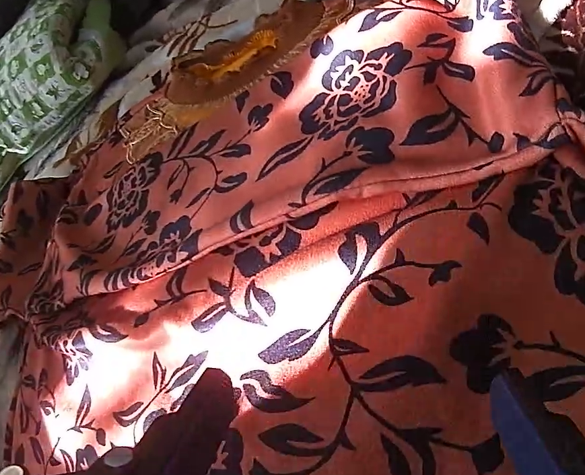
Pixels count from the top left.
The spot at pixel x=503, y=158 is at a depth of 16 centimetres.
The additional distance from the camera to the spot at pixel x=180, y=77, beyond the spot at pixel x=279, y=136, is 12 centimetres.
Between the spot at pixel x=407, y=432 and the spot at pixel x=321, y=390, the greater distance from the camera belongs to the spot at pixel x=321, y=390.
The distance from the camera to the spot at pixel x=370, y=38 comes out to 25 centimetres.
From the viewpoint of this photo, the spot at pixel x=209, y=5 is 48 centimetres away.
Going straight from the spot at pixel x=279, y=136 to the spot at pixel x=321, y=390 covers 16 centimetres.
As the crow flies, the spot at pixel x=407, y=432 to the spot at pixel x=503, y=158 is 12 centimetres.
